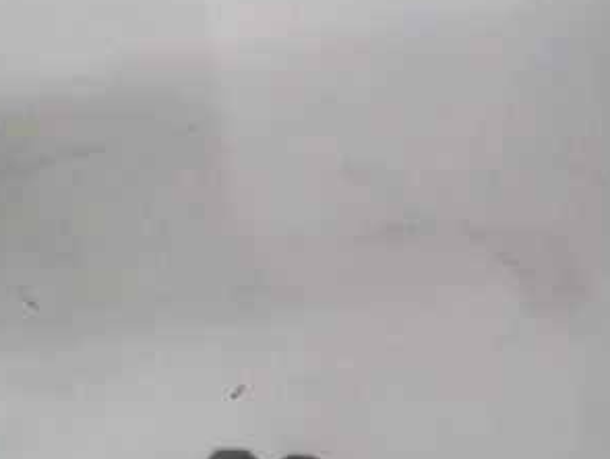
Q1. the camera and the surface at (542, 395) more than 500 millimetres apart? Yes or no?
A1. no

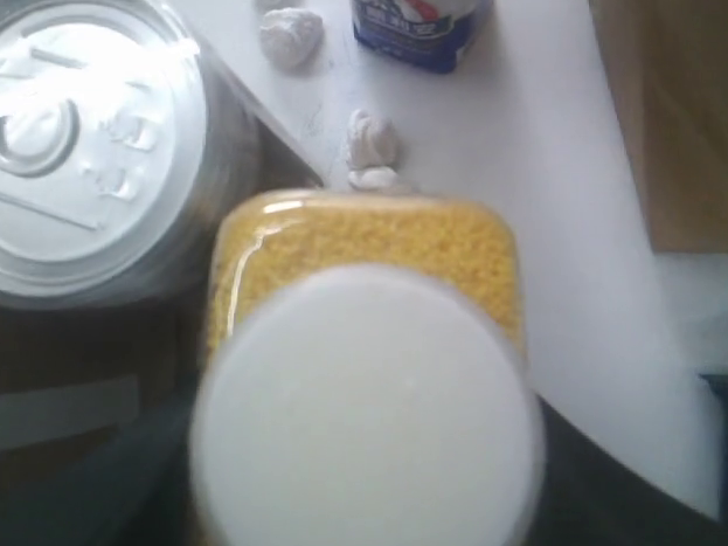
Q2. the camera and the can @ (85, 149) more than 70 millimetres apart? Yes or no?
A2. yes

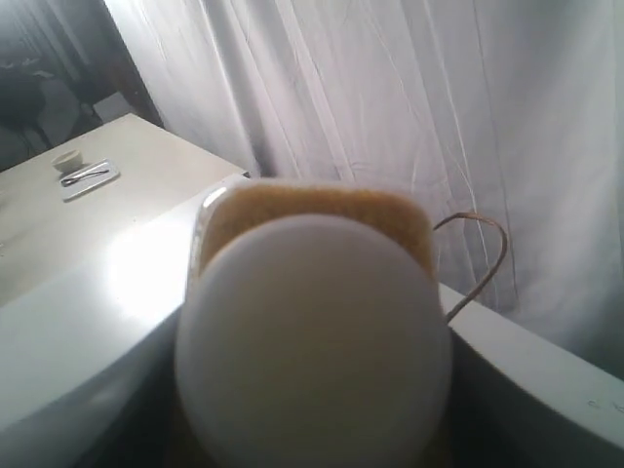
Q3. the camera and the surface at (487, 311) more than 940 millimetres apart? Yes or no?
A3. no

